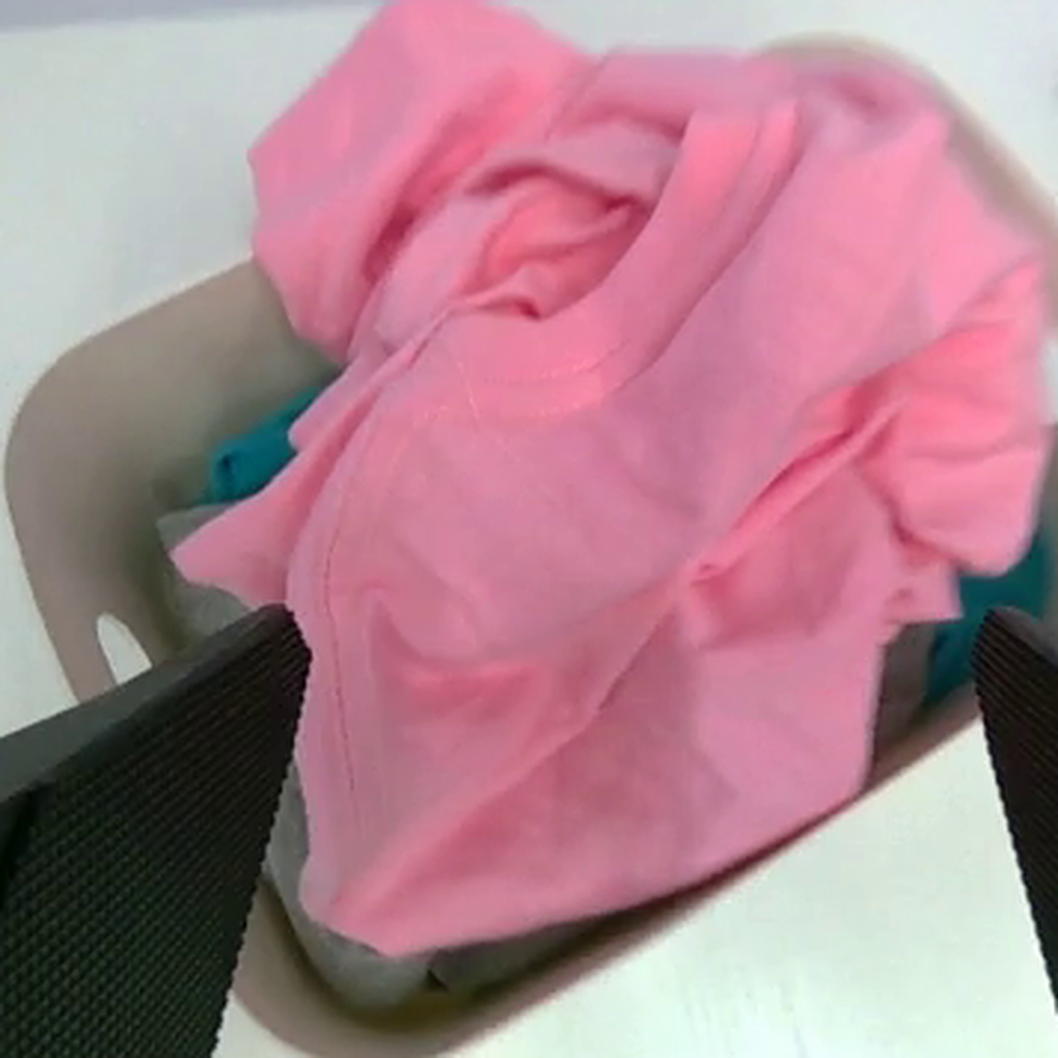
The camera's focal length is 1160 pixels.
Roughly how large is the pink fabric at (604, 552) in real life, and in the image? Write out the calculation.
Physical size ≈ 21.8 cm
Edges: (540, 924), (690, 54)
Size in pixels = √((690 − 540)² + (924 − 54)²) = 883 px
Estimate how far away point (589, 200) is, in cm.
27.4
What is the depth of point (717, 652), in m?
0.258
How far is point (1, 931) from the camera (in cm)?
8.1
